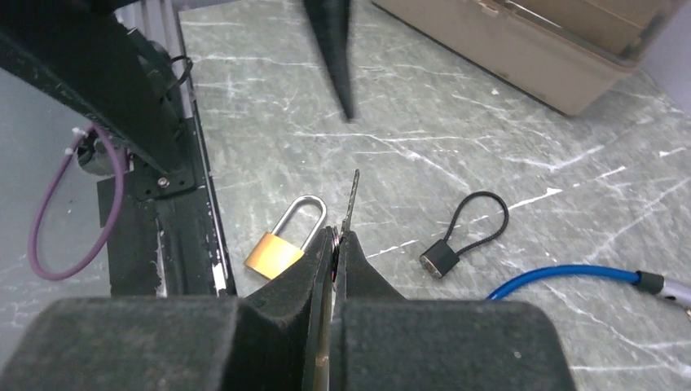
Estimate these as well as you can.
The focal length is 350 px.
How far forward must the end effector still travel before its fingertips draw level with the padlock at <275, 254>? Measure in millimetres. 122
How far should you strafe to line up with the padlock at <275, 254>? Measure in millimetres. 81 to the left
